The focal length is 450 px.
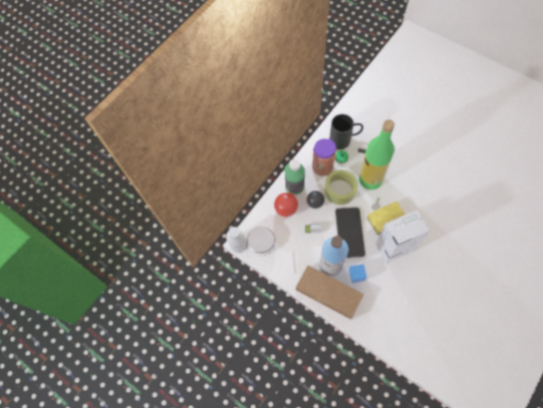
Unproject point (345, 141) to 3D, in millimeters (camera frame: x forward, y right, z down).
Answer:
(1430, 234, -199)

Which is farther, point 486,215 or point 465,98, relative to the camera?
point 465,98

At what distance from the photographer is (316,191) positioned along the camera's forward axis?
1361 mm

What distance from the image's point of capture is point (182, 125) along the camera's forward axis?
1.47 meters

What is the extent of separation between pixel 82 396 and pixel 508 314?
179.0 centimetres

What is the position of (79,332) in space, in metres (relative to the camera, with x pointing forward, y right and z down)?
(2.134, -0.915, 0.613)

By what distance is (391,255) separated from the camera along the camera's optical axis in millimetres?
1243

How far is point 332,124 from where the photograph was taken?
1.43 metres

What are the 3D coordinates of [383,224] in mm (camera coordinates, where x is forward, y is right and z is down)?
(1325, 330, 62)

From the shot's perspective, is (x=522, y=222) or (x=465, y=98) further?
(x=465, y=98)

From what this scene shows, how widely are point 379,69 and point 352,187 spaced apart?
48.6cm

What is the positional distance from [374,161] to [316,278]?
36.7cm

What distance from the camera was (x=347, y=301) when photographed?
4.036 ft

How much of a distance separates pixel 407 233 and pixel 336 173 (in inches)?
12.46

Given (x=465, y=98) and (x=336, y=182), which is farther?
(x=465, y=98)

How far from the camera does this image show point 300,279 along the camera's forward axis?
1262mm

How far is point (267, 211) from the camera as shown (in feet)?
4.57

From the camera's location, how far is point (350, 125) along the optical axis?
143.9 centimetres

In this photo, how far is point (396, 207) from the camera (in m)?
1.35

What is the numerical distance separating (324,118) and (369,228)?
1.35 m

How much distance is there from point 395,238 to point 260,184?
1.30 meters
